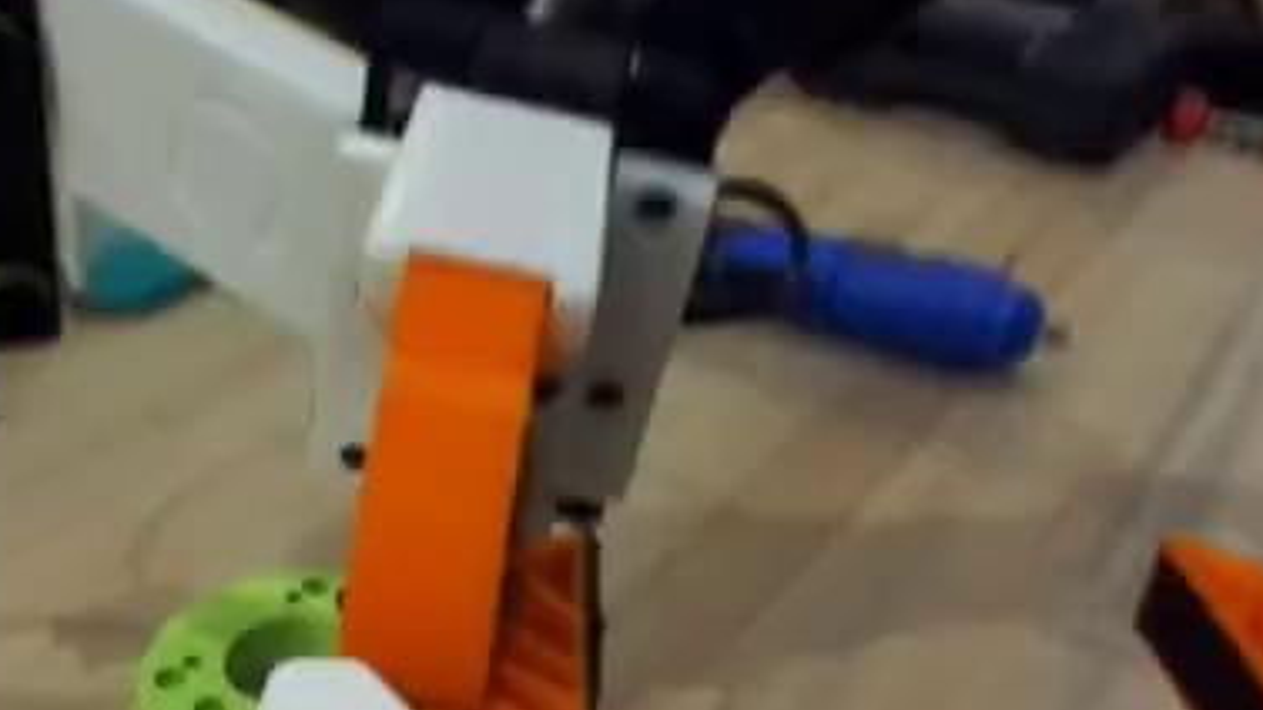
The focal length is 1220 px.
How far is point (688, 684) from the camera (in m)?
0.41
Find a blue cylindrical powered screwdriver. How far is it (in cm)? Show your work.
Location: (936, 309)
Opposite edges: (868, 345), (887, 249)
Size in pixels = sqrt((887 - 868)^2 + (345 - 249)^2) = 98 px
Actual size ≈ 4.5 cm
Distance from the camera = focal length * actual size / size in pixels = 1220 * 4.5 / 98 = 56.0 cm
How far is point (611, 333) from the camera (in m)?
0.22
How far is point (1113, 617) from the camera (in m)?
0.44
